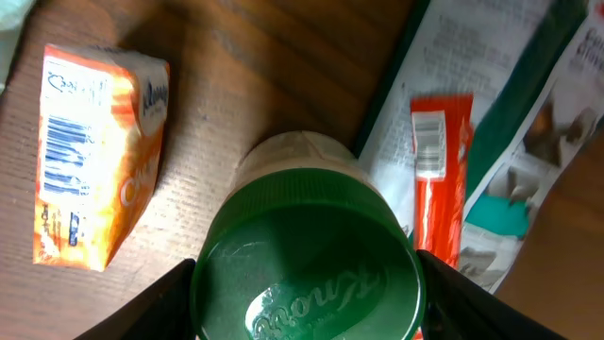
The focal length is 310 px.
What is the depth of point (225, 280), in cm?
7.9
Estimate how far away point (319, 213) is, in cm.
7.6
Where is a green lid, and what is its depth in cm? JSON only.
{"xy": [307, 274], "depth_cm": 8.0}
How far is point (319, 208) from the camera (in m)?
0.075
